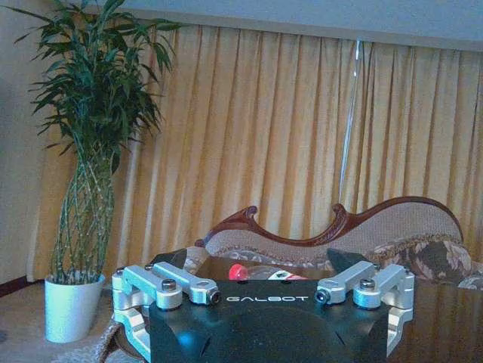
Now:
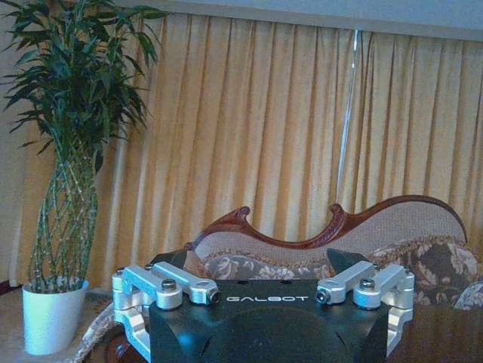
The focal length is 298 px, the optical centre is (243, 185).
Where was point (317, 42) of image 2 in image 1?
[320, 52]
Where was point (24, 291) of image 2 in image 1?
[46, 282]
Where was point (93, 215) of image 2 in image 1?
[110, 213]
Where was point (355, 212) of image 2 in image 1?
[357, 212]
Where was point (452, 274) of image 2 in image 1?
[447, 270]
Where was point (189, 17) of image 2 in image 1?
[200, 28]
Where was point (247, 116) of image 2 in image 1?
[254, 121]
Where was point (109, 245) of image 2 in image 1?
[121, 243]
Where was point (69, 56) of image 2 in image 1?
[91, 65]
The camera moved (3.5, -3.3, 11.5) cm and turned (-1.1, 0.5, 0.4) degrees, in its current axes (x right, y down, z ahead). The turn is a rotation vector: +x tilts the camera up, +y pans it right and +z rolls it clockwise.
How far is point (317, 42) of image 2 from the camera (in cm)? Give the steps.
In image 1: (320, 52)
Lens distortion: small
Corrected for the turn = (320, 52) rotated by (1.1, -0.5, -0.4) degrees = (317, 45)
Parallax in y = 45 - 42 = 3 px, too small to triangulate
Estimated depth ~ 235.3 cm
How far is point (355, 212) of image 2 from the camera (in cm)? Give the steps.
In image 1: (357, 212)
Lens distortion: small
Corrected for the turn = (357, 212) rotated by (1.1, -0.5, -0.4) degrees = (354, 205)
Parallax in y = 205 - 212 = -7 px, too small to triangulate
Estimated depth ~ 233.9 cm
